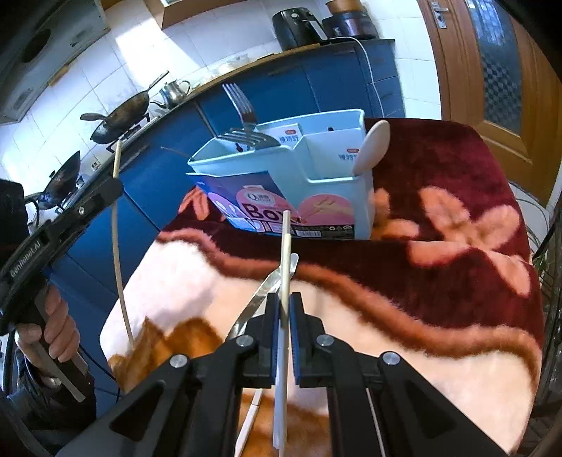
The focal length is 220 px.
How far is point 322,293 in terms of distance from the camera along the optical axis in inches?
7.21

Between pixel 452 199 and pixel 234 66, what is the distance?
1078 mm

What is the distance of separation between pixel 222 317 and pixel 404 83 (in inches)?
62.13

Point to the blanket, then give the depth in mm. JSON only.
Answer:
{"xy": [439, 316], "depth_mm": 127}

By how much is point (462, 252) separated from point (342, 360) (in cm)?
16.3

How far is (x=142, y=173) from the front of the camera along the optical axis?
0.599 m

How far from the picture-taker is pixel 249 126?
0.199 meters

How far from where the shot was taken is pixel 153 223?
2.323 feet

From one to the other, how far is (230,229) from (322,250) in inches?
5.51

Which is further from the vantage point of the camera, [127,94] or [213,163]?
[127,94]

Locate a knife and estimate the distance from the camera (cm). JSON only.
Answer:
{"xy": [258, 299], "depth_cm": 20.0}

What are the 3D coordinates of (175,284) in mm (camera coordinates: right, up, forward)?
(-147, -56, 269)

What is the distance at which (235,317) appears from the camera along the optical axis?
0.201 metres

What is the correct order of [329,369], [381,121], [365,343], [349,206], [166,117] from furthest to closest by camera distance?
[166,117] → [349,206] → [365,343] → [381,121] → [329,369]

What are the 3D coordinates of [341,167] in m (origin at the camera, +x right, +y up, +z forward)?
(0.062, 0.079, 0.207)

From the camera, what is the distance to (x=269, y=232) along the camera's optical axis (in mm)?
249

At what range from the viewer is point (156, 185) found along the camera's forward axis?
2.126 ft

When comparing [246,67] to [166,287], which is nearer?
[166,287]

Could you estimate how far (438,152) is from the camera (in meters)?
0.237
